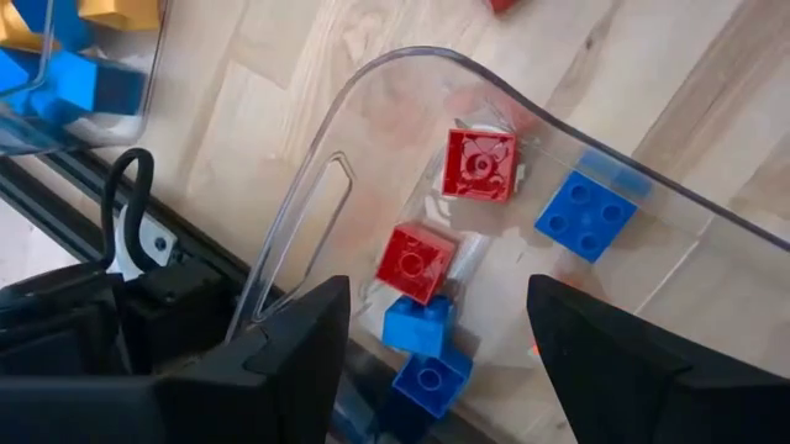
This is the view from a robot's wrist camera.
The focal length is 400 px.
fingers to the small red block @ (417, 253) forward along the approach axis:
9.4 centimeters.
fingertip plane to the cube @ (585, 216):
7.1 centimeters.
sideways alignment to the cube @ (585, 216):
7.3 centimeters right.
